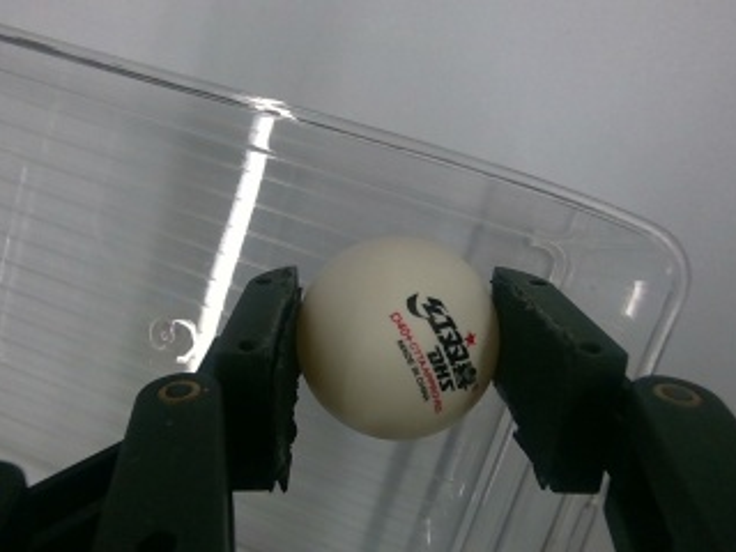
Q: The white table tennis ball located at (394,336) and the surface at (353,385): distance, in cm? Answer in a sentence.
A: The actual distance between the white table tennis ball located at (394,336) and the surface at (353,385) is close to 1.0 centimeters.
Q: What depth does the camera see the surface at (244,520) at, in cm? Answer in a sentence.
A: Along the camera's viewing axis, the surface at (244,520) is 19.1 centimeters out.
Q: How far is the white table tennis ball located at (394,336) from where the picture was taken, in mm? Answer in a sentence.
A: The white table tennis ball located at (394,336) has a depth from the camera of 74 millimeters.
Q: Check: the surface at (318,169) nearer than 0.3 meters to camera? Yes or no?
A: yes
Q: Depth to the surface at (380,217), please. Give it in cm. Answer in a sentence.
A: The distance between the lens and the surface at (380,217) is 17.3 centimeters.
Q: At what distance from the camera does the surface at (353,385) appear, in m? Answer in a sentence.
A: The camera is separated from the surface at (353,385) by 0.075 meters.
